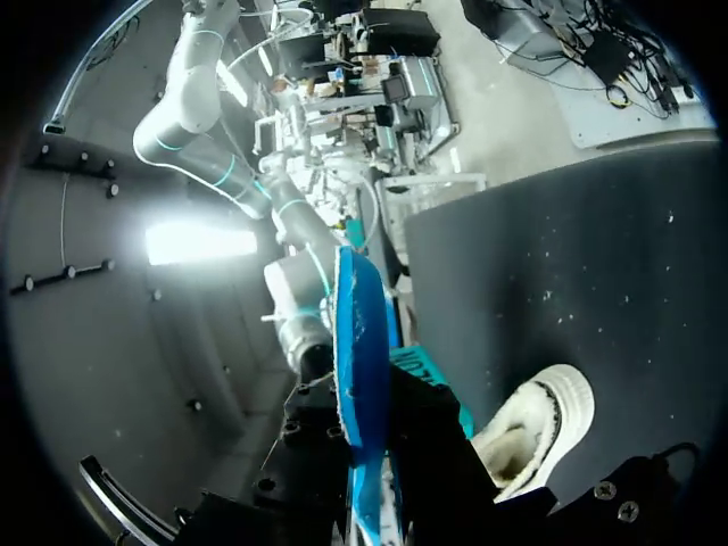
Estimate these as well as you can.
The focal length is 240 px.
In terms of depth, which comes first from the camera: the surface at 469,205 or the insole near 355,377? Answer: insole near 355,377
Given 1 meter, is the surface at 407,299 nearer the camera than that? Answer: No.
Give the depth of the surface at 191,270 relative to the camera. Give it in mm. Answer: 2443
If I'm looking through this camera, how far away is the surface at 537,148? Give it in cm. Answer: 76.9
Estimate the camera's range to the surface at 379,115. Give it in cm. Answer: 187.0
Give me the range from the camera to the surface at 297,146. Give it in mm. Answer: 1455
